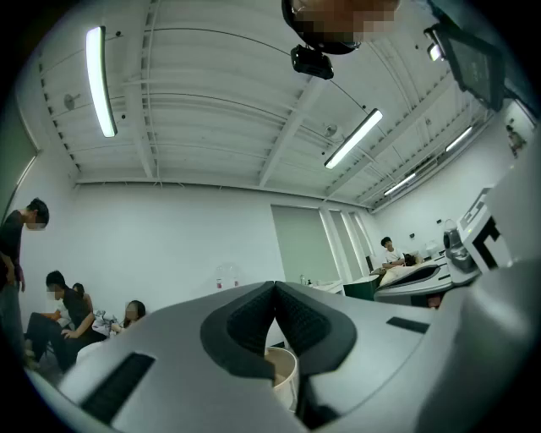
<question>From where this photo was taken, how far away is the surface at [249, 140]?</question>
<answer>1.66 m</answer>
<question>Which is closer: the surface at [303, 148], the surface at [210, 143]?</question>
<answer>the surface at [210, 143]</answer>
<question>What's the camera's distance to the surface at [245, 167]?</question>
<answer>2.11 m</answer>
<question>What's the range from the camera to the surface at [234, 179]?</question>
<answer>2.20 m</answer>
